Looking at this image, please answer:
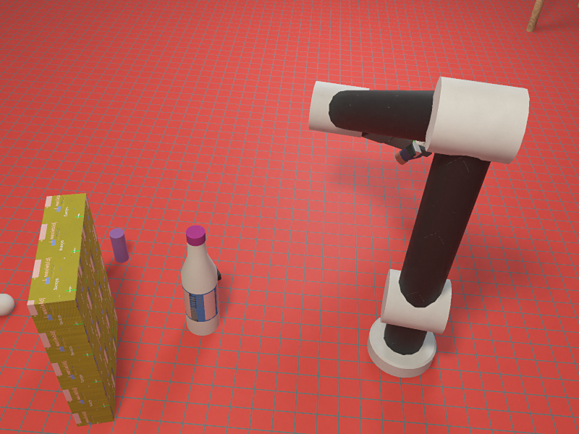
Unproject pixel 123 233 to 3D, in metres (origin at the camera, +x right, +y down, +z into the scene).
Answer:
(-0.322, 0.033, 1.101)

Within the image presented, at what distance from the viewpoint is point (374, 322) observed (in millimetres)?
1020

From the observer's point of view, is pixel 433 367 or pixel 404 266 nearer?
pixel 404 266

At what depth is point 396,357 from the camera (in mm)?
965

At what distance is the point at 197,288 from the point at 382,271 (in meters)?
0.408

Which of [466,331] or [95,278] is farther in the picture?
[466,331]

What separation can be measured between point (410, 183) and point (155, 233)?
24.13 inches

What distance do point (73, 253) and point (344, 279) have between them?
0.560 meters

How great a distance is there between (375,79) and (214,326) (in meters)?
1.035

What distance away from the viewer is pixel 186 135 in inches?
58.05

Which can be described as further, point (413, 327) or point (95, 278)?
point (413, 327)

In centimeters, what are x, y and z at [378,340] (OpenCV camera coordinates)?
(15.6, 21.5, 98.9)

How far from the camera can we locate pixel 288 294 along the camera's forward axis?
1.099 m

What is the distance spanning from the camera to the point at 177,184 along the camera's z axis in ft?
4.352

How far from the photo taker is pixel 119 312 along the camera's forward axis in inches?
41.29

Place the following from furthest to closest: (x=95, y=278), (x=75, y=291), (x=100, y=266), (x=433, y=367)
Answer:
(x=433, y=367) → (x=100, y=266) → (x=95, y=278) → (x=75, y=291)

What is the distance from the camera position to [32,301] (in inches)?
26.90

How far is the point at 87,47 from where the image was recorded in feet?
5.920

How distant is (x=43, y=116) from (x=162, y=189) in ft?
1.501

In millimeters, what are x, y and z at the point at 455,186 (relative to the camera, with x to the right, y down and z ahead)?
(206, -37, 704)

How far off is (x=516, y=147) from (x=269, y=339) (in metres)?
0.567

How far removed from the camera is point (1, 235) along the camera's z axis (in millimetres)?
1178

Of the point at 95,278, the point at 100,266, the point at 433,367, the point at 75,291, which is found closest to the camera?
the point at 75,291
